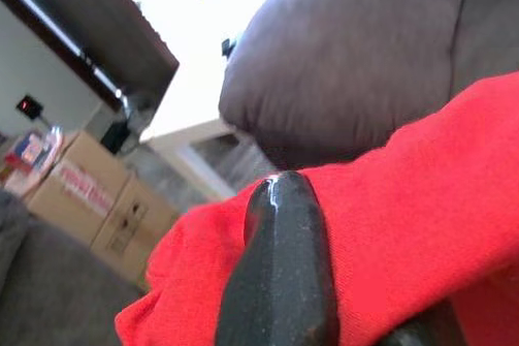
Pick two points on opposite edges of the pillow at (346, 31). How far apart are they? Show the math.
Actual size ~ 25.2 cm
Opposite edges: (255, 16), (450, 48)
Apparent size = sqrt((450 - 255)**2 + (48 - 16)**2) = 198 px
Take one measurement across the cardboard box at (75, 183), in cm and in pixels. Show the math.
Actual size ~ 17.4 cm
Opposite edges: (52, 168), (112, 208)
Apparent size = sqrt((112 - 52)**2 + (208 - 168)**2) = 72 px
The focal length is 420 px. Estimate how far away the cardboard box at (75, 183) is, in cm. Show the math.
Depth = focal length * actual size / apparent size = 420 * 17.4 / 72 = 101.5 cm
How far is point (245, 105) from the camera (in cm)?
49.4
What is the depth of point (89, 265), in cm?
84.2
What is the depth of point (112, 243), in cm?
106.3
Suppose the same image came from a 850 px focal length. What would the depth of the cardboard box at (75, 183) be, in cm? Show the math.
Depth = focal length * actual size / apparent size = 850 * 17.4 / 72 = 205.4 cm
